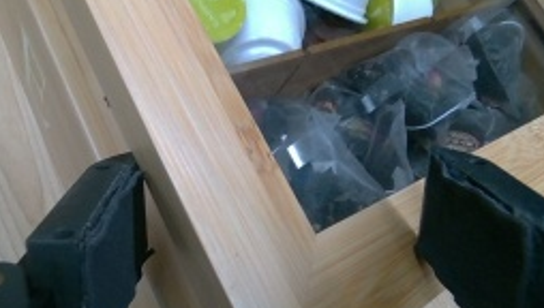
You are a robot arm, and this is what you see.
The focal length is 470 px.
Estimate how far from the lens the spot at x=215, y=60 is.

That's 9.7 centimetres.

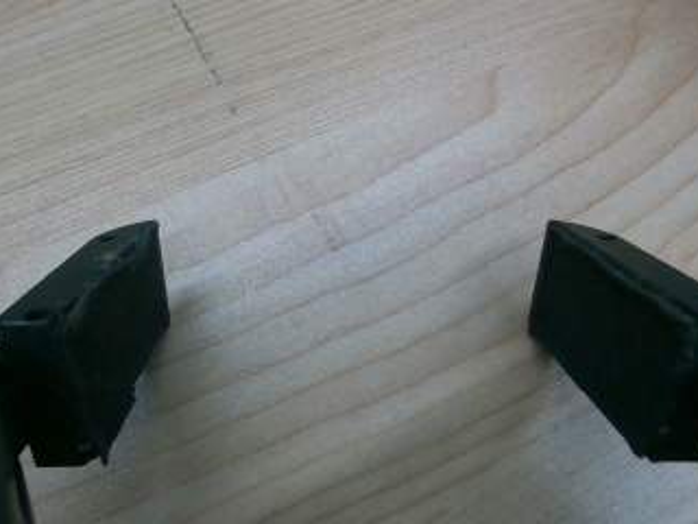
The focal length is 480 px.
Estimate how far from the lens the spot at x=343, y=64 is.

That's 13.2 centimetres.

